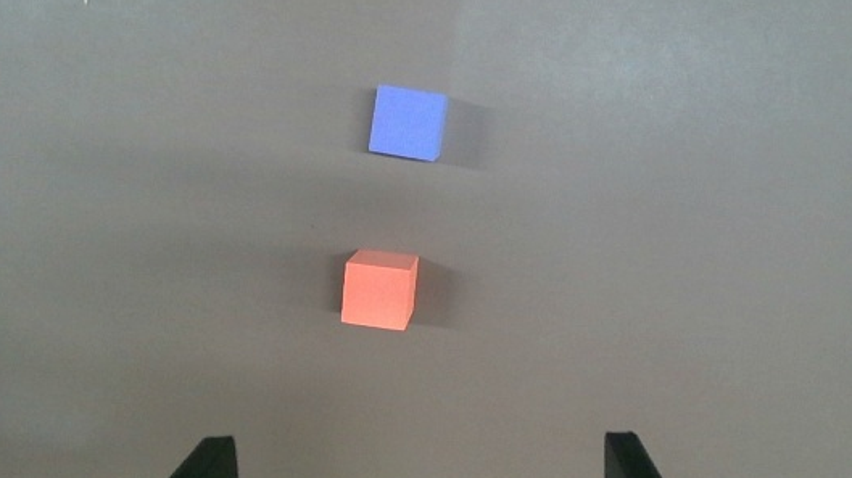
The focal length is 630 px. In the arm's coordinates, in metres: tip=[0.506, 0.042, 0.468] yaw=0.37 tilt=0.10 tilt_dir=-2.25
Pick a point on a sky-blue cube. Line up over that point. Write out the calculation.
Sky-blue cube: at (406, 131)
Going straight down, the gripper lands at: (486, 200)
Gap right in the image ~ -0.070 m
Gap up in the image ~ 0.072 m
Image right, in the arm's axes = (cos(yaw), sin(yaw)) = (cos(0.37), sin(0.37)) = (0.932, 0.362)
Image up, in the arm's axes = (-sin(yaw), cos(yaw)) = (-0.362, 0.932)
Move = gap right * image right + gap up * image up = -0.070 * (0.932, 0.362) + 0.072 * (-0.362, 0.932) = (-0.091, 0.042) m
Target = tip + move = (0.506, 0.042) + (-0.091, 0.042) = (0.415, 0.084) m
Distance to move = sqrt((-0.091)**2 + 0.042**2) = 0.100 m
Lined up to begin with (within 0.02 m)? 0.100 >= 0.02, so no
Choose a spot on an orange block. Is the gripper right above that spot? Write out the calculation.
Orange block: at (379, 276)
Going straight down, the gripper lands at: (486, 200)
Gap right in the image ~ -0.100 m
Gap up in the image ~ -0.063 m
Image right, in the arm's axes = (cos(yaw), sin(yaw)) = (cos(0.37), sin(0.37)) = (0.932, 0.362)
Image up, in the arm's axes = (-sin(yaw), cos(yaw)) = (-0.362, 0.932)
Move = gap right * image right + gap up * image up = -0.100 * (0.932, 0.362) + (-0.063) * (-0.362, 0.932) = (-0.070, -0.095) m
Target = tip + move = (0.506, 0.042) + (-0.070, -0.095) = (0.436, -0.053) m
Distance to move = sqrt((-0.070)**2 + (-0.095)**2) = 0.118 m
Lined up (within 0.02 m)? 0.118 >= 0.02, so no
